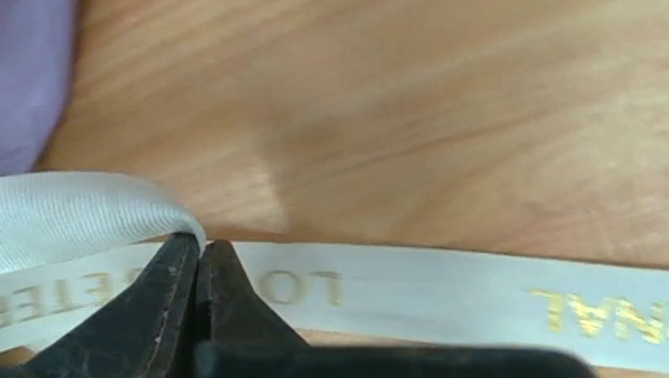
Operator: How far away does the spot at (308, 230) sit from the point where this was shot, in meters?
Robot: approximately 0.176 m
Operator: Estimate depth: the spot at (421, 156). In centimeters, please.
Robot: approximately 16.5 cm
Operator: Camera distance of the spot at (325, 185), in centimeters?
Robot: approximately 17.3 cm
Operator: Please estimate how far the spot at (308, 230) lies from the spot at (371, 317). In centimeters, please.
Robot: approximately 2.7 cm
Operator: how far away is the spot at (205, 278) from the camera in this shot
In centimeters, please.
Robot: approximately 11.0 cm
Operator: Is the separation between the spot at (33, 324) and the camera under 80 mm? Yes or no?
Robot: no
